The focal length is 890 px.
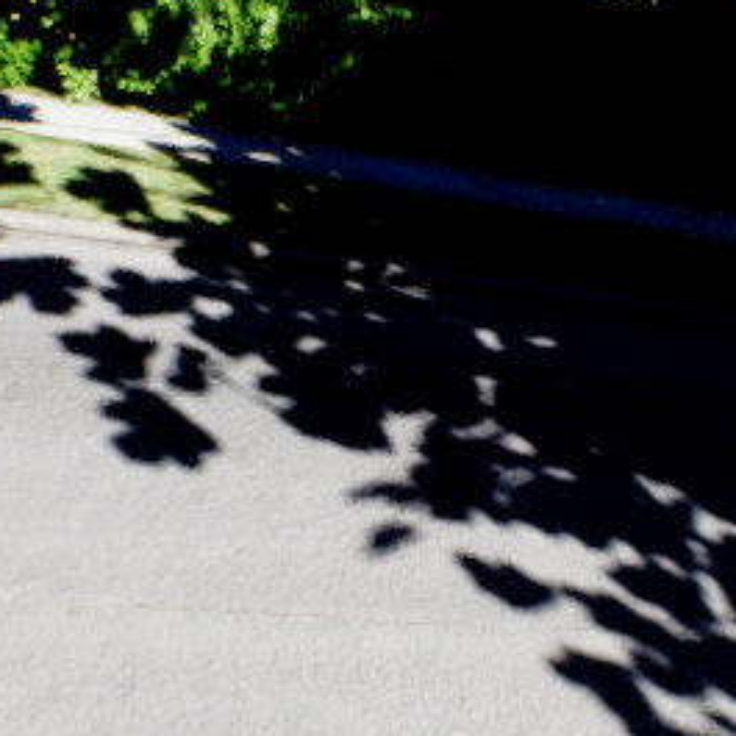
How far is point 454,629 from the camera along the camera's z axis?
525cm

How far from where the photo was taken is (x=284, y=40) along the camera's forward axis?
10830mm

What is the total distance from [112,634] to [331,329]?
3.75m

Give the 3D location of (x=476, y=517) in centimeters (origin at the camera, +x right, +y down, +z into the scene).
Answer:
(77, 106, 614)

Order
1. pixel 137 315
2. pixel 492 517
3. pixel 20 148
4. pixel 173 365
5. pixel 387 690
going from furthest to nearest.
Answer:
pixel 20 148 > pixel 137 315 > pixel 173 365 > pixel 492 517 > pixel 387 690

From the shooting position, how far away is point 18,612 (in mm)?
4830

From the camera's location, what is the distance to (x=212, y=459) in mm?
6161

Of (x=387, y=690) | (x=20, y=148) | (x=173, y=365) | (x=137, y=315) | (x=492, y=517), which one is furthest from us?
(x=20, y=148)

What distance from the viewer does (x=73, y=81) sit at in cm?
1096

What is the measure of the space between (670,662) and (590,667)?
560 mm

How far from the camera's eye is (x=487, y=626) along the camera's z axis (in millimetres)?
5316

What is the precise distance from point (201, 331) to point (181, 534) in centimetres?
239

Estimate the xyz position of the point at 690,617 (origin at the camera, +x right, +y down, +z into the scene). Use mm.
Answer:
(2126, 1653, 5673)

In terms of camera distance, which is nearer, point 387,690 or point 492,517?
point 387,690

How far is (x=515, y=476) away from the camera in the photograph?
6.62m

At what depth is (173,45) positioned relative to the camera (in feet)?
35.2

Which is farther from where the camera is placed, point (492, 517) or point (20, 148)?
point (20, 148)

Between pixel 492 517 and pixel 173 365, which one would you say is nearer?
pixel 492 517

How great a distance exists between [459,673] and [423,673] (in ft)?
0.70

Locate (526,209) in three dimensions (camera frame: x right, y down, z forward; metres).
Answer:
(1.96, -1.92, 10.93)

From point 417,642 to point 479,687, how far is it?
0.44 meters

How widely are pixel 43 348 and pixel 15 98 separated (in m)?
5.11

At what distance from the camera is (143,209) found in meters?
8.92
